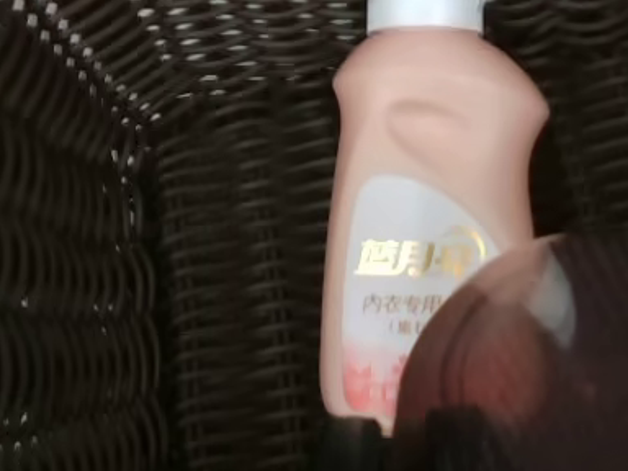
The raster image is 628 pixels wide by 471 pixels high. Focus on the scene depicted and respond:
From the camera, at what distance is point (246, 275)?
11.53 inches

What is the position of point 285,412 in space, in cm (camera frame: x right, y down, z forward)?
(-0.8, 5.1, 28.7)

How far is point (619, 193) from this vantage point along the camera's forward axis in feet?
0.937

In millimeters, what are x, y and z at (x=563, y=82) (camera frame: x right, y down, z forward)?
(75, -46, 293)

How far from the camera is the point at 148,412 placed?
0.946ft

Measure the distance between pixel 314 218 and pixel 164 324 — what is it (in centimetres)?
5.4

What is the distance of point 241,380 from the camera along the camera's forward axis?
0.948ft

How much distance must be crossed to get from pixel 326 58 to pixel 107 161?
72 mm

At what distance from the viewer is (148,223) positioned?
300 millimetres

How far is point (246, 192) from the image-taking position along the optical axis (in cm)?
29.6

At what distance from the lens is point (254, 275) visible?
0.960ft

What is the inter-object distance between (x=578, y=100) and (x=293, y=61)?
86 millimetres

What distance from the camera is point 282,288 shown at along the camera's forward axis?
29.1cm

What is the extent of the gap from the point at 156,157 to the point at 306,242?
0.053 meters

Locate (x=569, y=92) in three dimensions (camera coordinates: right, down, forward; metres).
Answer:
(0.076, -0.043, 0.293)

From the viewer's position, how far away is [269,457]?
0.286m

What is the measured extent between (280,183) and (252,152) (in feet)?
0.040
